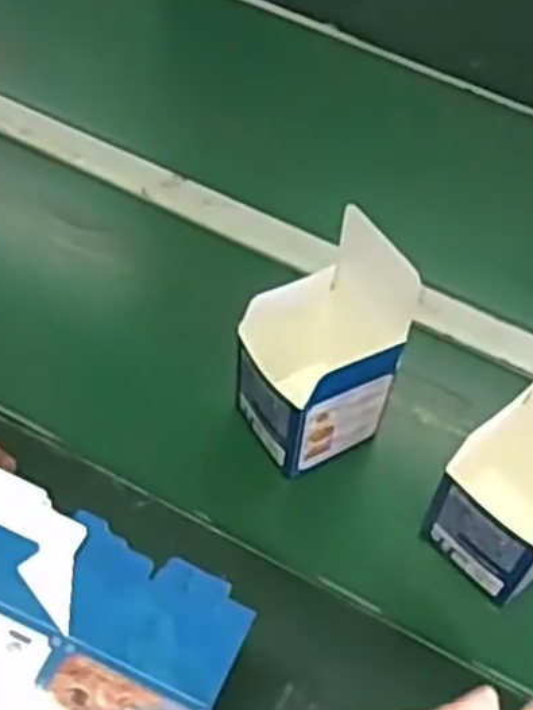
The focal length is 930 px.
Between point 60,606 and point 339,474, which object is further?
point 339,474

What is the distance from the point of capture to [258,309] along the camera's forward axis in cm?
64.4

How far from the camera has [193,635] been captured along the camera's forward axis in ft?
1.516

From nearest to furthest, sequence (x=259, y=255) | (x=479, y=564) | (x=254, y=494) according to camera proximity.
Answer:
(x=479, y=564) < (x=254, y=494) < (x=259, y=255)

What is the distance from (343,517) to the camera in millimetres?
687

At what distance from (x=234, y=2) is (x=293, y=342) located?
49.9 centimetres

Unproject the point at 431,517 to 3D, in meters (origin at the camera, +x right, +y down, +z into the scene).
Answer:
(0.116, 0.115, 0.647)

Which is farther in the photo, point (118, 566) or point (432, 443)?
point (432, 443)

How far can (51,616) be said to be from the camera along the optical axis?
457 millimetres

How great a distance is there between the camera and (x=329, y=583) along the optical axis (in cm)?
65.4

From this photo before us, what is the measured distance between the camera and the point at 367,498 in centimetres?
69.5

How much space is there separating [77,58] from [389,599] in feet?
2.112

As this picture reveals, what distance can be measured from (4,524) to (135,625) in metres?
0.088

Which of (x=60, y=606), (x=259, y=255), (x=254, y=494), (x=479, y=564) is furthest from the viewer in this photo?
(x=259, y=255)

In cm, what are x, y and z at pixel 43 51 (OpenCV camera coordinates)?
(-22.6, -30.7, 97.4)

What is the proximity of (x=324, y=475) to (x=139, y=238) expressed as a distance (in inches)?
11.22

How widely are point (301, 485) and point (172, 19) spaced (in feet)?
1.802

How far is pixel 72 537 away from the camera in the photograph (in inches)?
19.07

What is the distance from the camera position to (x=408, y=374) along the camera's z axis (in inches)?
29.31

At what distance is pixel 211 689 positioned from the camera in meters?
0.450

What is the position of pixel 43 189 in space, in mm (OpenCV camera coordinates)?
(-200, -148, 853)

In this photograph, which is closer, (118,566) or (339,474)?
(118,566)

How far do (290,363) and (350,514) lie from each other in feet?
0.420
